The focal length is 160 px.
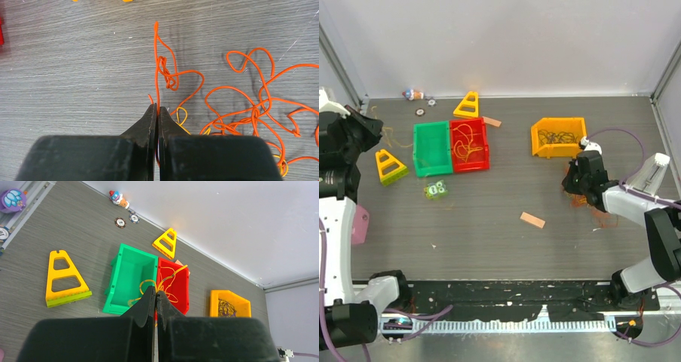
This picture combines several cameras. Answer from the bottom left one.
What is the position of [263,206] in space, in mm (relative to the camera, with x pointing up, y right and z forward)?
(210, 336, 520)

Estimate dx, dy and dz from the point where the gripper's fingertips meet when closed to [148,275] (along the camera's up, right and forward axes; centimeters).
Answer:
(0.6, -3.2, 34.4)

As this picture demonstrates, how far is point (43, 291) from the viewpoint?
37.9 cm

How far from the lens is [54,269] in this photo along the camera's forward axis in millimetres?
391

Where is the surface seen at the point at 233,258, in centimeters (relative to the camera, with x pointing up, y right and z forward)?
(6.2, 35.5, 77.8)

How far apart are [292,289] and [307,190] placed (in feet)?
1.977

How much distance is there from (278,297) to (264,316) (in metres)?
0.161

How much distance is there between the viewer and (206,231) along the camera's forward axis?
0.652m

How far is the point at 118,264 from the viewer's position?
418mm

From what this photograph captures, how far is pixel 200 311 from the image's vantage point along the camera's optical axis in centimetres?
62.3

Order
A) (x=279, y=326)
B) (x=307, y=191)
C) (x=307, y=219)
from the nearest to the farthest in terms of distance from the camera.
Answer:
(x=307, y=191) < (x=307, y=219) < (x=279, y=326)

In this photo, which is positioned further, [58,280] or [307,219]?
[307,219]

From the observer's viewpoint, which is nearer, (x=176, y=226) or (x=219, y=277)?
(x=176, y=226)

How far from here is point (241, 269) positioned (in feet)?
2.771

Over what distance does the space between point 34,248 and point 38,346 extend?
0.470 meters

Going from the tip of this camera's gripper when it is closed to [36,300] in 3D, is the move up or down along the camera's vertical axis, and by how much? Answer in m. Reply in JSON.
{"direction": "down", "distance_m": 0.047}

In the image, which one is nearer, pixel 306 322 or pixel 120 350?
pixel 120 350

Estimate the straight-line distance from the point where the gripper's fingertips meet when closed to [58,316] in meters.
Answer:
0.340

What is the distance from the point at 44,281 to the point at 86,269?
0.335 feet

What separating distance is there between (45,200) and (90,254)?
19.1cm

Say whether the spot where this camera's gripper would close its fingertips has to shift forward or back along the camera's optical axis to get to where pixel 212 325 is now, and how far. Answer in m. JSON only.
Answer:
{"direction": "back", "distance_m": 0.116}

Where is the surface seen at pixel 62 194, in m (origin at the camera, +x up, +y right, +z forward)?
(0.228, -0.289, 0.478)

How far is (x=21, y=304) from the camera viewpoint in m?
0.350

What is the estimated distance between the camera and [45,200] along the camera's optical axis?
446 mm

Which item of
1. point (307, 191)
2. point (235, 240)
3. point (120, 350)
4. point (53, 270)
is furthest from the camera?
point (235, 240)

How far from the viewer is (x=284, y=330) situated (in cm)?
83.1

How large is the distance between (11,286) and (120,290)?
245 millimetres
